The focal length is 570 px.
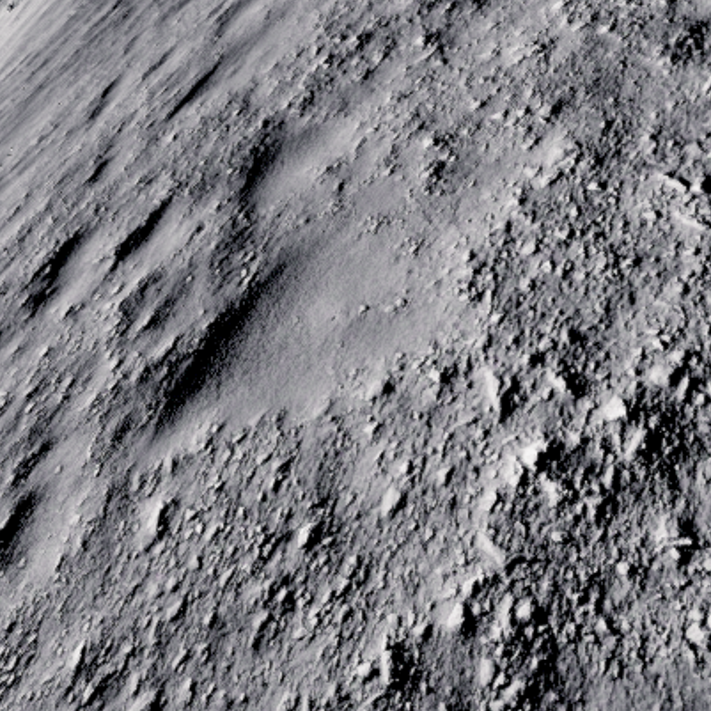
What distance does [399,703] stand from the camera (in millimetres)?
1623

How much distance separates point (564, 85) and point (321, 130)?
1.78 m

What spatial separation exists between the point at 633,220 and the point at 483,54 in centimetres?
192

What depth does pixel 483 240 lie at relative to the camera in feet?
8.21

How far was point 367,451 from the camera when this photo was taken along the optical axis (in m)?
2.19

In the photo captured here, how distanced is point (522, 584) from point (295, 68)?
4.71m

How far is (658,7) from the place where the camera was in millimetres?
2751

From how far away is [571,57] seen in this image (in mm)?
2924

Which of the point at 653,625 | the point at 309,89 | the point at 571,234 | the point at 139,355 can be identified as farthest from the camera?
the point at 309,89

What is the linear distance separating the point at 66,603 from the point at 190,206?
2832 mm

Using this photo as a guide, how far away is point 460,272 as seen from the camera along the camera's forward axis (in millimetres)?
2467

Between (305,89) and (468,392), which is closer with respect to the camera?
(468,392)

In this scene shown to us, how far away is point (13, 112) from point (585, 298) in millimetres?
12254

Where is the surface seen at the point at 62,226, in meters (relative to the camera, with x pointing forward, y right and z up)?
(5.72, -2.70, 1.22)

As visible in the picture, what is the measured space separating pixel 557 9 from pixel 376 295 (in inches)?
86.7

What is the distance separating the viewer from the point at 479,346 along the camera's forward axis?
2.18 meters

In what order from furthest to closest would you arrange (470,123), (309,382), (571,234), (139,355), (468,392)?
(139,355) > (470,123) > (309,382) > (571,234) > (468,392)

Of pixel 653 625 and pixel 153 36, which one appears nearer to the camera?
pixel 653 625

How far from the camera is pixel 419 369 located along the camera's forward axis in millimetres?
2282

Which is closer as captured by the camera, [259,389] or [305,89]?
[259,389]

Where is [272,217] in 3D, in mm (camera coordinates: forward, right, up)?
(3672, -503, 874)

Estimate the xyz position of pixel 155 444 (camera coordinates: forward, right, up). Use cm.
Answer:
(296, -97, -44)

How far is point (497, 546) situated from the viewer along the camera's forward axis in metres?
1.71
